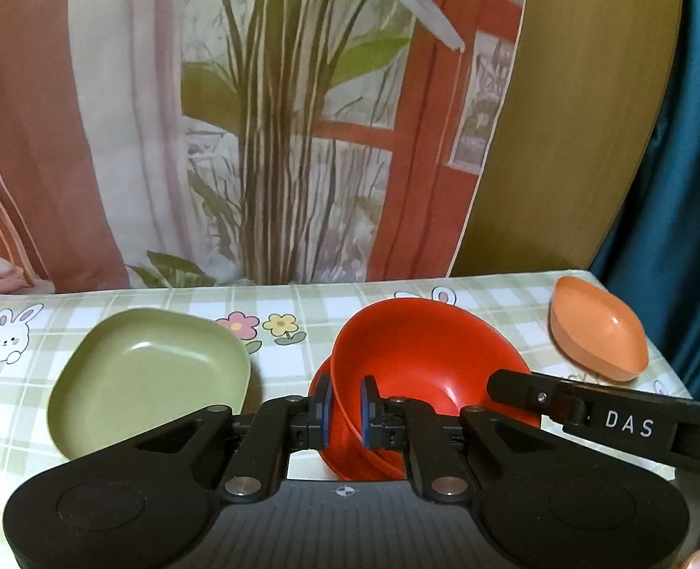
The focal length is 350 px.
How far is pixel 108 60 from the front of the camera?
178 millimetres

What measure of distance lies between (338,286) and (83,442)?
28.6 cm

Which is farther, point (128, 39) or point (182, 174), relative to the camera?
point (182, 174)

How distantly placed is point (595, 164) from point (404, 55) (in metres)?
0.33

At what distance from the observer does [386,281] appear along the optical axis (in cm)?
42.1

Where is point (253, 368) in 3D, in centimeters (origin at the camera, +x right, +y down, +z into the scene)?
(-7.6, 6.6, 26.3)

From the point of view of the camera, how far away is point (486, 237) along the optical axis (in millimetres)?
474

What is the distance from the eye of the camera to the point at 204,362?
24.5 centimetres

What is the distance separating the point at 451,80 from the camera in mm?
271

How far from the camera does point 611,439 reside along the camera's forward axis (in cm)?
12.7

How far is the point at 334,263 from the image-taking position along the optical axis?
39.4 cm

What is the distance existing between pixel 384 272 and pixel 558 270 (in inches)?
12.58

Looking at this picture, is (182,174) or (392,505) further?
(182,174)

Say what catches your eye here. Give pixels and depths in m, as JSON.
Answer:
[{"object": "red bowl", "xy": [418, 353], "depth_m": 0.200}, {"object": "green square plate", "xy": [151, 376], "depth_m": 0.229}, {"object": "orange square bowl", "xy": [595, 334], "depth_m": 0.350}]

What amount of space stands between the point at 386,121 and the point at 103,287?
0.36m

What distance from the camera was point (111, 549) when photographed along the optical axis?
0.03 meters

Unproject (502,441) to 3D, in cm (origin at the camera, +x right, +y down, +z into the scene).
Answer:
(3.6, 3.7, 7.2)

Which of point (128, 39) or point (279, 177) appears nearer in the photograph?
point (128, 39)
